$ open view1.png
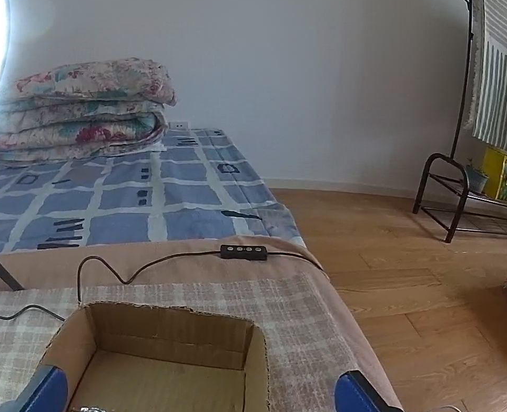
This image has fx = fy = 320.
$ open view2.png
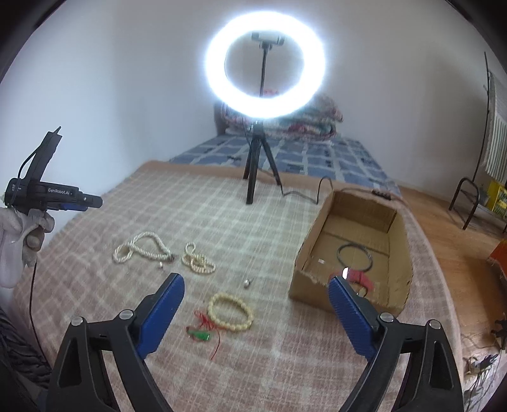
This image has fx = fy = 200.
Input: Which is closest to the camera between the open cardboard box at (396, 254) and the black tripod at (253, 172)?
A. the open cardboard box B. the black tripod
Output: A. the open cardboard box
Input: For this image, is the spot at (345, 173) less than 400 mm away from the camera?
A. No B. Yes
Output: A. No
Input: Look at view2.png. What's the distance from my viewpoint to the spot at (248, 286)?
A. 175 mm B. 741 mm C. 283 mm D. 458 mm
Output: C. 283 mm
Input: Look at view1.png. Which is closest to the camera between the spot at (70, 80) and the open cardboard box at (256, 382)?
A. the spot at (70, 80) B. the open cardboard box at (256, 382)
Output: B. the open cardboard box at (256, 382)
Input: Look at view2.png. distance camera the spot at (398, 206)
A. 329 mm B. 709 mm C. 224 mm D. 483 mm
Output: D. 483 mm
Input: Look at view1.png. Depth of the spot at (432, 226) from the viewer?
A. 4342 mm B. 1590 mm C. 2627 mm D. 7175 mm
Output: B. 1590 mm
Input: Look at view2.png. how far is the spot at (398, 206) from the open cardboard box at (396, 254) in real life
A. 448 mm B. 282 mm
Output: B. 282 mm
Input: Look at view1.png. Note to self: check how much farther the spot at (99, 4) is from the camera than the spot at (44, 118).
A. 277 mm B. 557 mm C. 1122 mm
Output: A. 277 mm
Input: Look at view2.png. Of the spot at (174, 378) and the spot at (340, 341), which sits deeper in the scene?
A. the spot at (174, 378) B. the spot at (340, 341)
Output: B. the spot at (340, 341)
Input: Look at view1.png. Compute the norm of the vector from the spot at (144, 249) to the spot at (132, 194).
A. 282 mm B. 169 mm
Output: A. 282 mm
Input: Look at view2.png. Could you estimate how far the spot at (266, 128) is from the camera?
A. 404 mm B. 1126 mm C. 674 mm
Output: B. 1126 mm
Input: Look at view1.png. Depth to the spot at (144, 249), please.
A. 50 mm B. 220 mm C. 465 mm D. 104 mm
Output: C. 465 mm
